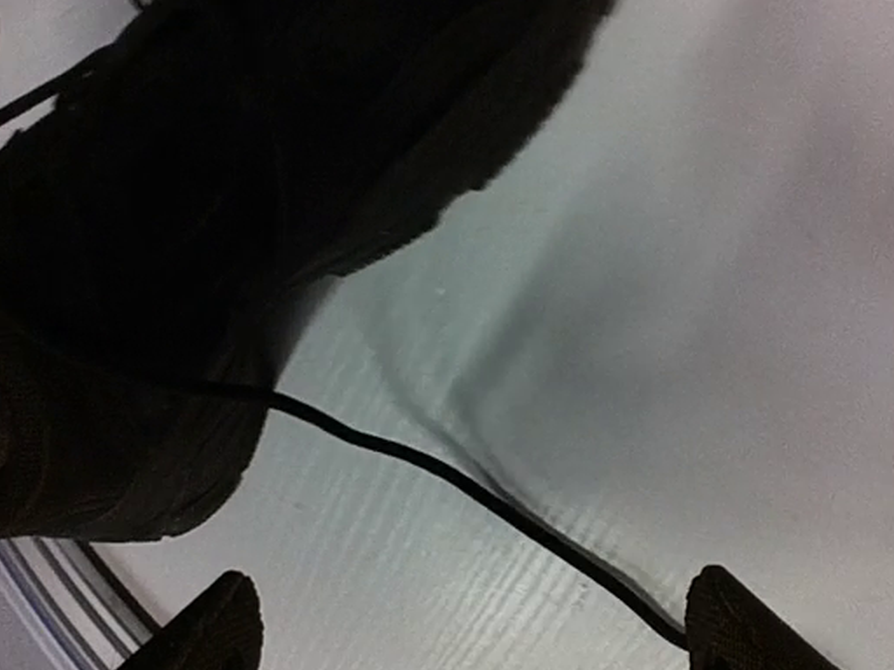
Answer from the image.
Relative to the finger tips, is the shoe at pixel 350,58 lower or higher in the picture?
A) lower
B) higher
B

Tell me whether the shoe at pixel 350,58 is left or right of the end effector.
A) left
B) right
A

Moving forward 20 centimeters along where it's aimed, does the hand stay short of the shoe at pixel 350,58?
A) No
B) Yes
A

